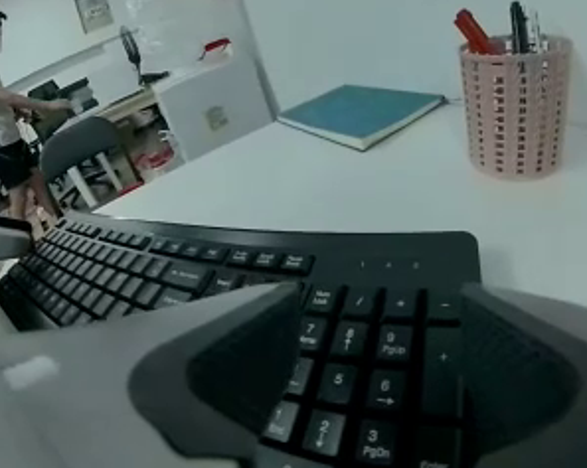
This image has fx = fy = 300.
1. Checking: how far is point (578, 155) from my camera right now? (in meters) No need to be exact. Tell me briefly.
0.17 m or so.
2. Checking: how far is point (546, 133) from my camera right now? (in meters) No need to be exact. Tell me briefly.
0.15 m or so.
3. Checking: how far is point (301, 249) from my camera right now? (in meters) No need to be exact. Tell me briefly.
0.15 m or so.
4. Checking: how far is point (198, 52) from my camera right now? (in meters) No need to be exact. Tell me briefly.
0.75 m or so.
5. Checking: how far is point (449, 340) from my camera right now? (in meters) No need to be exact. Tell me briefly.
0.11 m or so.
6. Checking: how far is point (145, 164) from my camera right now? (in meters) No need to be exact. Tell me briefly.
1.41 m or so.
